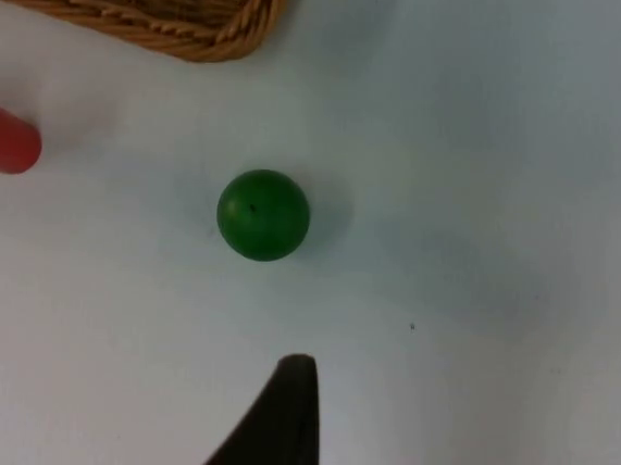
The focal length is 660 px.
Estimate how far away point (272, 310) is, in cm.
33.8
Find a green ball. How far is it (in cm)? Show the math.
Position in the image: (263, 214)
Endpoints: (216, 215), (310, 215)
Span in pixels = 310 - 216 = 94 px
Real span ≈ 4.5 cm
Distance from the camera = focal length · real span / span in pixels = 660 · 4.5 / 94 = 31.6 cm
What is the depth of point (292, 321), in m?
0.337
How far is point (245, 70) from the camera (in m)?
0.360
